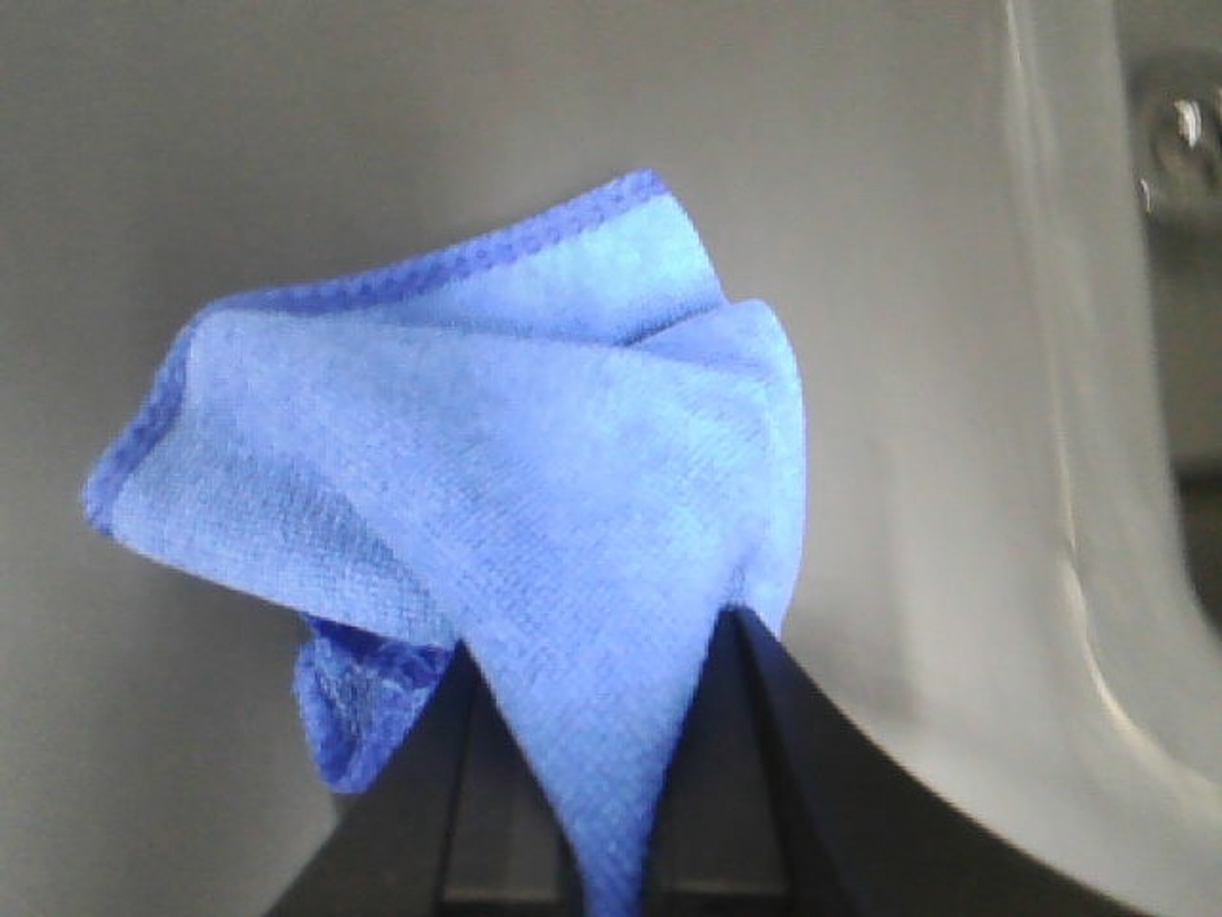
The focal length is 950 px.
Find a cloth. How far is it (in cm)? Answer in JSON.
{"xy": [478, 440], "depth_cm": 11.4}
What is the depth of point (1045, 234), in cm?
19.7
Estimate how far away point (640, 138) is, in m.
0.190
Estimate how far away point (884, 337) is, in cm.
19.3
